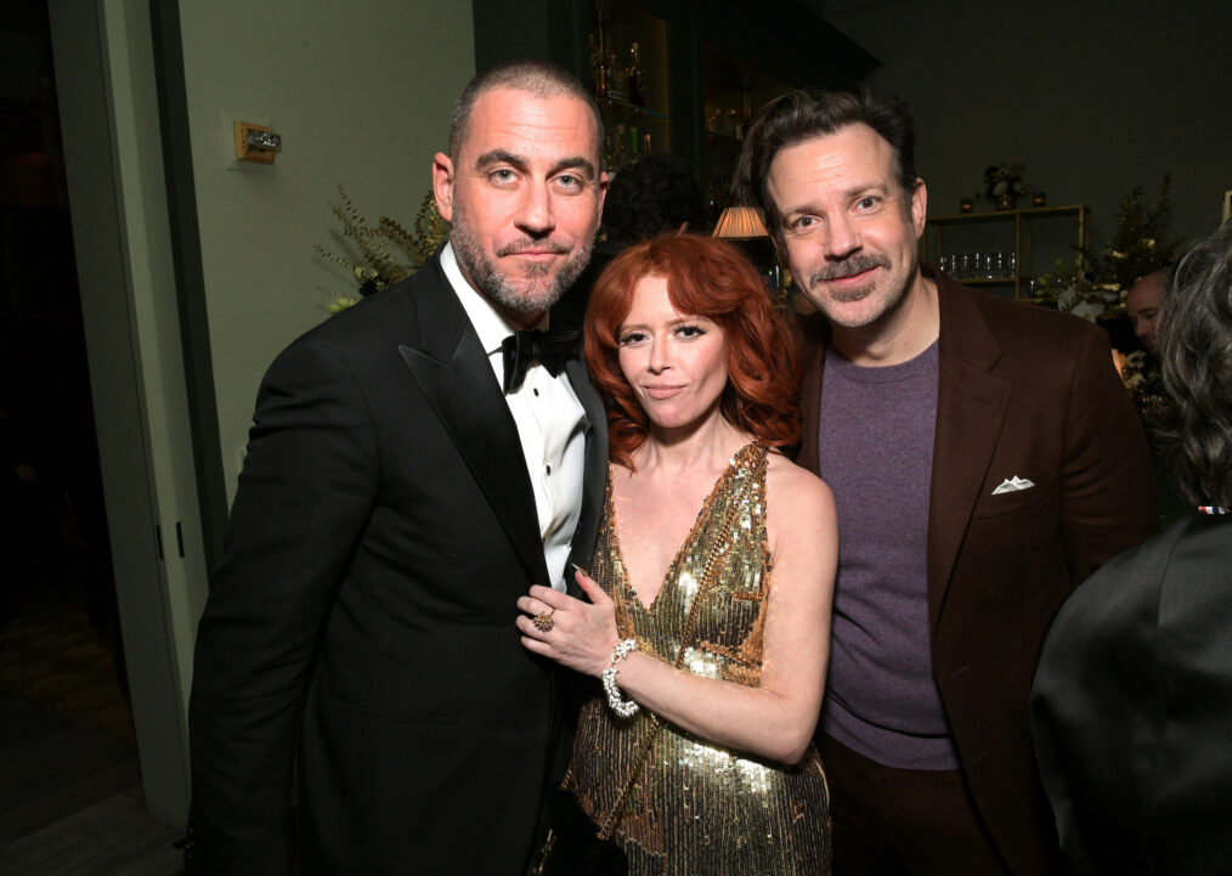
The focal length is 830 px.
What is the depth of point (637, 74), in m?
3.84
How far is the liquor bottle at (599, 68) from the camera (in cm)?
350.6
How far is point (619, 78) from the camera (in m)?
3.71
